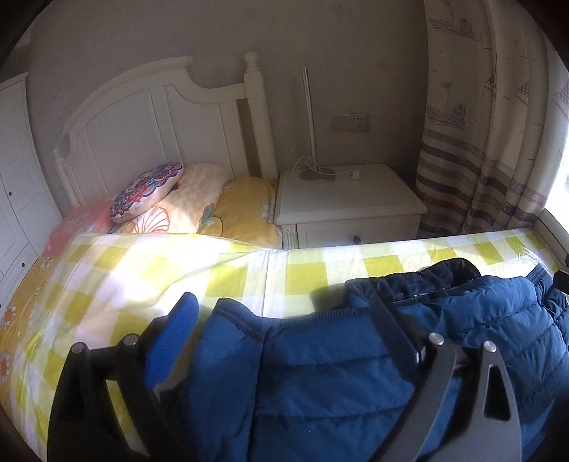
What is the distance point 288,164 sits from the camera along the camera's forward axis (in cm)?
94.5

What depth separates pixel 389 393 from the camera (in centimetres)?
11.8

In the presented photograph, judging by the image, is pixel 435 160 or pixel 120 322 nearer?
pixel 120 322

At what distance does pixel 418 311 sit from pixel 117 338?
13.61 inches

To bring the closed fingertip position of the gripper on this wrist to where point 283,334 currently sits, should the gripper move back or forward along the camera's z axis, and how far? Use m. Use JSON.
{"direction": "forward", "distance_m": 0.048}

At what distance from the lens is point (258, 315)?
25.1 cm

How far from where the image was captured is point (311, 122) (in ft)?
2.495

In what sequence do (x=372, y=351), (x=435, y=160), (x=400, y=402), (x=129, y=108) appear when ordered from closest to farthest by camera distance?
(x=400, y=402) < (x=372, y=351) < (x=435, y=160) < (x=129, y=108)

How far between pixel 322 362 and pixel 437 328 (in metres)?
0.112

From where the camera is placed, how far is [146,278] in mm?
272

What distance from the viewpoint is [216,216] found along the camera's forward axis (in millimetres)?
754

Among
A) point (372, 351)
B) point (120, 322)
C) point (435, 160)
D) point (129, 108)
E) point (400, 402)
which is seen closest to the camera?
point (400, 402)

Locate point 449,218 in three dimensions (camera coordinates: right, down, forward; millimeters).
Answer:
(631, -56, 658)

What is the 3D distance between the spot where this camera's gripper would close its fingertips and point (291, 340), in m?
0.071

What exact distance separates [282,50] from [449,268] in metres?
0.897

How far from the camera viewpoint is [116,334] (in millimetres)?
197

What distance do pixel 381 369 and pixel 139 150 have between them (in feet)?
3.966

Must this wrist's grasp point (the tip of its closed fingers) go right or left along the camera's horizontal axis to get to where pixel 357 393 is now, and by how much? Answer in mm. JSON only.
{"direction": "right", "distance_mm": 55}

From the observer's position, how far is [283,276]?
29.4 cm

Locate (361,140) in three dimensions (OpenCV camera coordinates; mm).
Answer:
(346, -410, 864)

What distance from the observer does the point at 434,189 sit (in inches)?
24.87

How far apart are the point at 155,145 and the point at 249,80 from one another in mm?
543

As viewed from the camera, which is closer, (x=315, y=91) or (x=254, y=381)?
(x=254, y=381)

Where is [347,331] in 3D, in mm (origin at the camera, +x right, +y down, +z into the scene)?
(56, 85, 171)

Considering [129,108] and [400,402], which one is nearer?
[400,402]

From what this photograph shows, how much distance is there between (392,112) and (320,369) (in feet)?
3.255

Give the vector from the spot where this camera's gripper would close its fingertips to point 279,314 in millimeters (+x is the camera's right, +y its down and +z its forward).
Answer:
(-5, 62, 118)
